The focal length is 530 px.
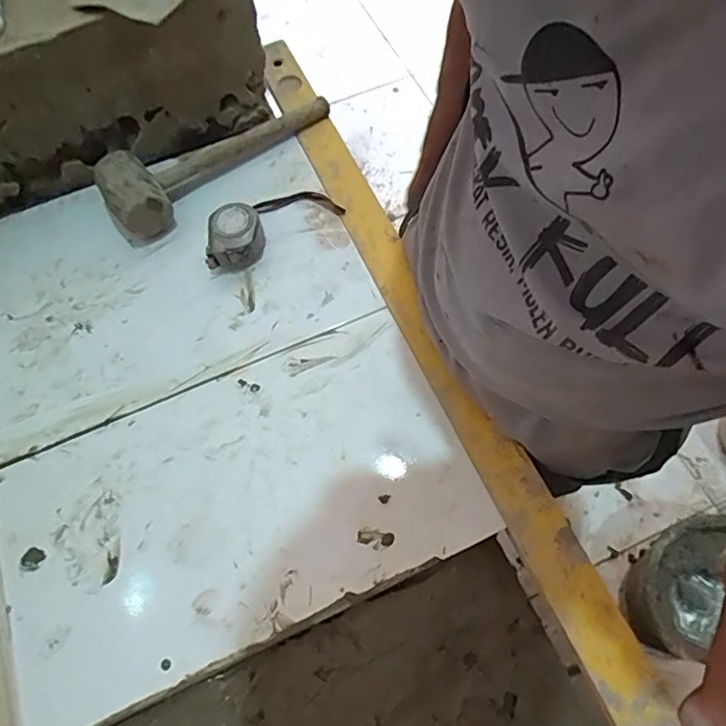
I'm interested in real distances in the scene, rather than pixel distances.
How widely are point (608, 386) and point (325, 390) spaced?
0.280 m

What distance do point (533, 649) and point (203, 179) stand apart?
60.2 cm

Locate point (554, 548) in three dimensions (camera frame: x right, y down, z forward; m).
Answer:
(0.168, 0.163, 0.465)

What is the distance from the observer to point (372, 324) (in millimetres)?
567

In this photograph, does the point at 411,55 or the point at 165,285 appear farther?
the point at 411,55

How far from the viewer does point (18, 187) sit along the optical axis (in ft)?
2.071

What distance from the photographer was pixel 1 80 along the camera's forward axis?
0.534 meters

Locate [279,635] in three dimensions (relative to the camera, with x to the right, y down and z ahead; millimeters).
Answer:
(-71, 233, 451)

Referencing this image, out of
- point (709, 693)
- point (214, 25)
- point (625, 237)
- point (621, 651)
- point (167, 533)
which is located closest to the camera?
point (625, 237)

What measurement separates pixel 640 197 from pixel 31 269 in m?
0.623

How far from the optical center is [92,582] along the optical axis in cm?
47.5

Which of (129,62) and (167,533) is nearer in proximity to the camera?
(167,533)

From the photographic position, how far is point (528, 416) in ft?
1.512

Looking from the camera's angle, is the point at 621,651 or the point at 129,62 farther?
the point at 129,62

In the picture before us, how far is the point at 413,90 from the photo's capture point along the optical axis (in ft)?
5.716

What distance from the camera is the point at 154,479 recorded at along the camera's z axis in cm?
50.9

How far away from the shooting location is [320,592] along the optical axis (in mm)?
463

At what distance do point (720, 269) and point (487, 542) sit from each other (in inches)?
13.47

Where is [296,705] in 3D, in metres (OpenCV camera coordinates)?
(-0.055, 0.283, 0.437)

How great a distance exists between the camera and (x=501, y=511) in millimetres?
482

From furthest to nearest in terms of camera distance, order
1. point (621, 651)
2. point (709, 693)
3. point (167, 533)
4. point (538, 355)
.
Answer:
point (167, 533) → point (621, 651) → point (709, 693) → point (538, 355)

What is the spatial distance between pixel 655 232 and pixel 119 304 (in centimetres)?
53.7

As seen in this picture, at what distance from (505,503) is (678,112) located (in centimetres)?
37.3
